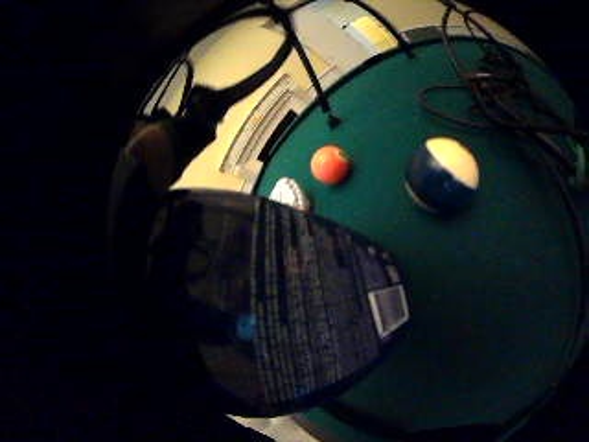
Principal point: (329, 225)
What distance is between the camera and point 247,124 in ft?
6.330

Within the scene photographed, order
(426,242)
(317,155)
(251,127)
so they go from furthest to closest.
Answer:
(251,127) > (317,155) > (426,242)

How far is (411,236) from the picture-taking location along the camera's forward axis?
4.60 inches

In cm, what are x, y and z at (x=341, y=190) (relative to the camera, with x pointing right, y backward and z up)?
(1.8, -21.5, 5.6)

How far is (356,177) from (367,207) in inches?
2.32

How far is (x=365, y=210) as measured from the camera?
0.168 metres

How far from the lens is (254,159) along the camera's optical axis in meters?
2.393

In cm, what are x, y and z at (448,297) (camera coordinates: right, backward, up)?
(9.1, -7.7, -5.5)

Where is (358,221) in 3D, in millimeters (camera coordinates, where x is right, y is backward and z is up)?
(35, -171, 5)

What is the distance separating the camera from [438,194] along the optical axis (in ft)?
0.250

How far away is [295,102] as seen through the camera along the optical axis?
6.309 ft

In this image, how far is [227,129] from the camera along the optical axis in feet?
5.987

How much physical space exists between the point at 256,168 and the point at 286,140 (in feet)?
6.420

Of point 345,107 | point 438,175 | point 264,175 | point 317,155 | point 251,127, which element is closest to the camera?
point 438,175

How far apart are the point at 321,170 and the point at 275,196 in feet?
0.421

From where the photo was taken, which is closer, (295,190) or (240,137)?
(295,190)

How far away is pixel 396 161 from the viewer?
155 millimetres

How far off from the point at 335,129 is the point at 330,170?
227 mm

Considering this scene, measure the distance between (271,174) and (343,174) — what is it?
28.59 inches

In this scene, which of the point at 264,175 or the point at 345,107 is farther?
the point at 264,175

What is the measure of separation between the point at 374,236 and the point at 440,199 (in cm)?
8.0

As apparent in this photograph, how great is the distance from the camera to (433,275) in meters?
0.092

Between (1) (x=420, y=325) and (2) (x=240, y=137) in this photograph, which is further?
(2) (x=240, y=137)
